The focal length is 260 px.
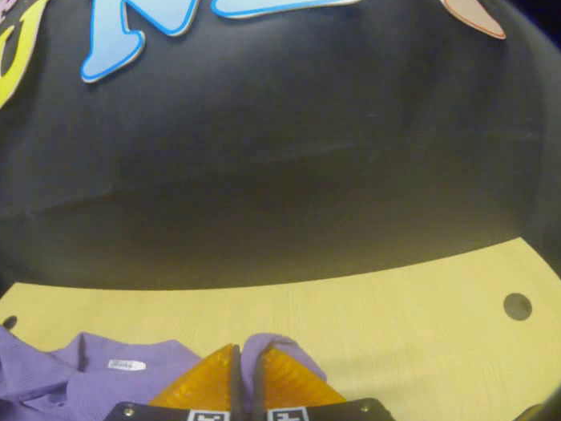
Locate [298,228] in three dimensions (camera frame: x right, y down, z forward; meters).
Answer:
(0.021, 0.023, 0.296)

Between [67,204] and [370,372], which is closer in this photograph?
[370,372]

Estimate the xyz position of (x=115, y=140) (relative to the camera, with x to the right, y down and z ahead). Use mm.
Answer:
(-193, -100, 253)

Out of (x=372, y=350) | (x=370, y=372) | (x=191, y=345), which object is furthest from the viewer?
(x=191, y=345)

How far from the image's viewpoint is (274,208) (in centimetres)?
28.5

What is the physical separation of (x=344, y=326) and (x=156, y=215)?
0.266m

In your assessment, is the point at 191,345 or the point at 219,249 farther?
the point at 219,249

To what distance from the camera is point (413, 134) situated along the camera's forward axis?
0.791ft

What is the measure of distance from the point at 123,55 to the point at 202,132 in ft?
0.514

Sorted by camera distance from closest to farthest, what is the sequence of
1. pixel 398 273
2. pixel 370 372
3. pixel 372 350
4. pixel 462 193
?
pixel 370 372
pixel 372 350
pixel 462 193
pixel 398 273

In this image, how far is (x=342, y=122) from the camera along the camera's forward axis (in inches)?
9.42

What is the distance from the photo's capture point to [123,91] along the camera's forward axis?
227mm

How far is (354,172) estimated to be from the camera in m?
0.263

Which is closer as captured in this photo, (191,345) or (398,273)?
(191,345)

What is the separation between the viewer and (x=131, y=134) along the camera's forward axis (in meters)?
0.250

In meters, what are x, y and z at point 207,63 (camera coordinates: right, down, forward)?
(-0.067, -0.170, 0.214)

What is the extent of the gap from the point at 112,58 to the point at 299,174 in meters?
0.278

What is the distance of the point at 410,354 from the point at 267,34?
1.240ft

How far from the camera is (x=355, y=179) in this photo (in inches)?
10.52

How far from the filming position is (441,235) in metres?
0.298

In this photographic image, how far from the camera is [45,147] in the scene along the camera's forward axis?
0.260m

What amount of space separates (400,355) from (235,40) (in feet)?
1.261

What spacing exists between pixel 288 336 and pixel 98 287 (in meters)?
0.361
